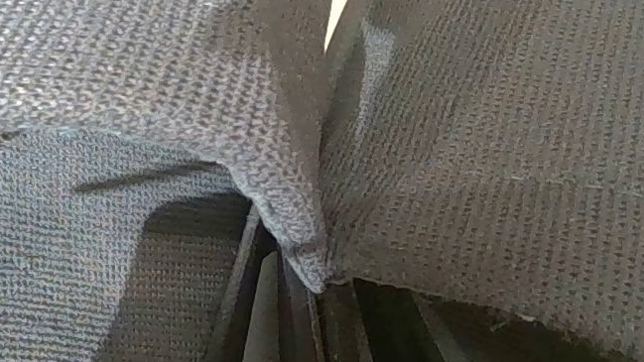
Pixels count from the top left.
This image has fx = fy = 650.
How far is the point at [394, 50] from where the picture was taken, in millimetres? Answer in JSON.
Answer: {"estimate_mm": 143}
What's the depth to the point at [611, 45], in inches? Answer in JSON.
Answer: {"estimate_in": 5.3}
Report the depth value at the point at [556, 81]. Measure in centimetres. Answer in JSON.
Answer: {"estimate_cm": 13.0}
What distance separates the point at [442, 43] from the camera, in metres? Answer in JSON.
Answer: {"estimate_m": 0.140}
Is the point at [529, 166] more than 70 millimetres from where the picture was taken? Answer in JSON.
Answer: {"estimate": true}
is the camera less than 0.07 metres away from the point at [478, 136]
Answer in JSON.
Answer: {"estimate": false}
